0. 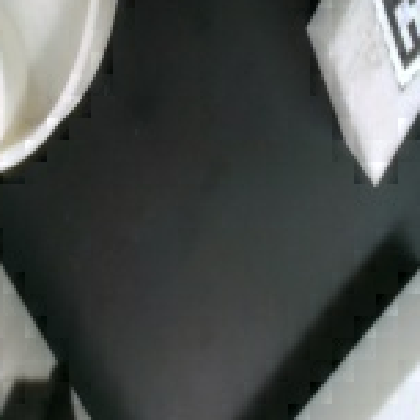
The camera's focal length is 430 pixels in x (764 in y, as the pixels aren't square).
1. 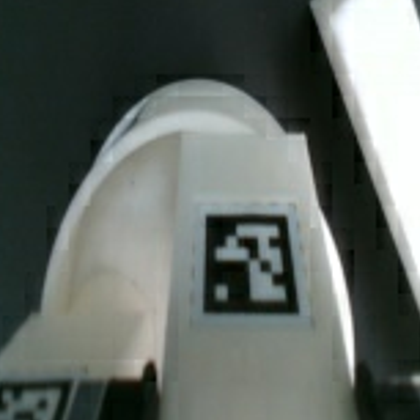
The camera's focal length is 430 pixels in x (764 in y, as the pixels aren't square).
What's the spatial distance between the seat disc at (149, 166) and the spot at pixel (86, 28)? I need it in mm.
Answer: 34mm
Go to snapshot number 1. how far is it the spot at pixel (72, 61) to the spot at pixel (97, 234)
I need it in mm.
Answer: 36mm
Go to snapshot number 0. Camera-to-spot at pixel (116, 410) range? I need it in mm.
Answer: 217mm
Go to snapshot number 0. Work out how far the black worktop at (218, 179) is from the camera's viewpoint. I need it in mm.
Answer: 195mm
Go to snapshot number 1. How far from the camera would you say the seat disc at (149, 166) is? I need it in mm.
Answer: 158mm
